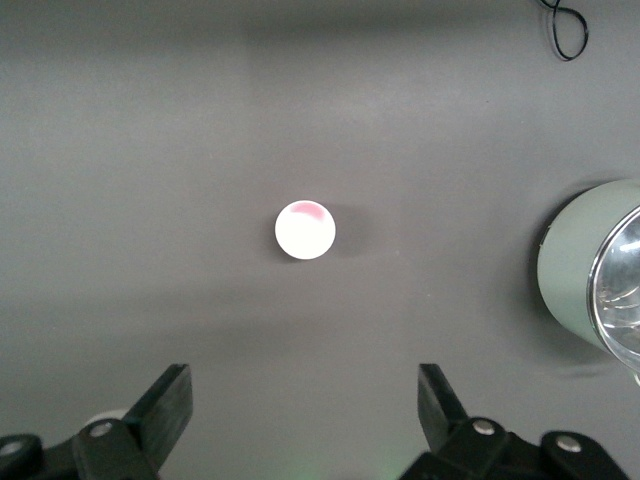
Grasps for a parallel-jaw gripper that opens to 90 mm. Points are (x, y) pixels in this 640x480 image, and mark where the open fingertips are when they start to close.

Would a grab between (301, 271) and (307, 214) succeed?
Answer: No

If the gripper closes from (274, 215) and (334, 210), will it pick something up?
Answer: Yes

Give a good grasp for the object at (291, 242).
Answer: [[273, 228], [335, 236]]

